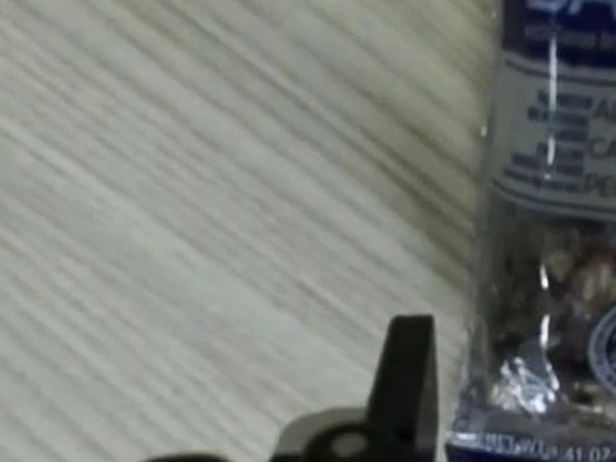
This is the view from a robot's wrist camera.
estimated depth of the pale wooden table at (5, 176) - 18.3 cm
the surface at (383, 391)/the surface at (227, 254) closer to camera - The surface at (383, 391)
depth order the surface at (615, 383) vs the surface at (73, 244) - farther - The surface at (73, 244)
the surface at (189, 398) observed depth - 19.3 cm
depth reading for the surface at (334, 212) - 17.4 cm
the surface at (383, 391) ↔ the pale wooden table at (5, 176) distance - 8.7 cm
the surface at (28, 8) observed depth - 17.2 cm
